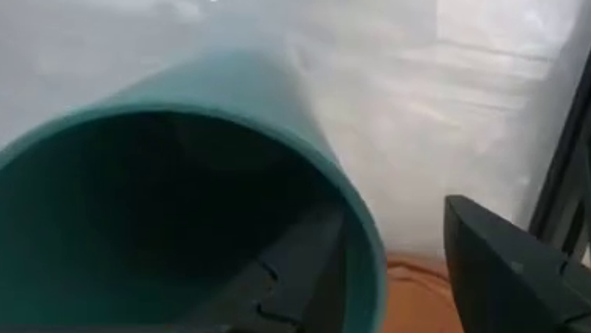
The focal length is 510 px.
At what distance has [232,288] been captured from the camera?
7.0 cm

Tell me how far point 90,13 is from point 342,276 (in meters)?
0.17

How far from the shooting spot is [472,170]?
236mm

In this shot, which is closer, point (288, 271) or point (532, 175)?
point (288, 271)

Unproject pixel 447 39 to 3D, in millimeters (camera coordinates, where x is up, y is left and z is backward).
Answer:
(55, -66, -210)

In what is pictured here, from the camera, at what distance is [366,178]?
0.779 feet

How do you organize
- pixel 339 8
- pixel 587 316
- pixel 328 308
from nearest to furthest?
1. pixel 587 316
2. pixel 328 308
3. pixel 339 8

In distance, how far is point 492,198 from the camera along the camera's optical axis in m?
0.24

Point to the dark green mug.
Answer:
[160, 232]

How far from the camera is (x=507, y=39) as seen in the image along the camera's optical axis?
20.9 cm

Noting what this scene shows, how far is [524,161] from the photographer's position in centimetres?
23.2

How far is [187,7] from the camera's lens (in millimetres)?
209

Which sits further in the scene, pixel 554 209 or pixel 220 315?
pixel 554 209

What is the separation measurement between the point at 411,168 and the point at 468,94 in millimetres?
44

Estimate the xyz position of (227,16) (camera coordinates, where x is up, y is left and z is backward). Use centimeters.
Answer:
(6.2, 2.7, -21.0)

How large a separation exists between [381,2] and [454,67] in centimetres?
4.4

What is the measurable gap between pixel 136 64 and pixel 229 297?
0.17m

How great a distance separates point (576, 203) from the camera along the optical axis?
0.21 metres
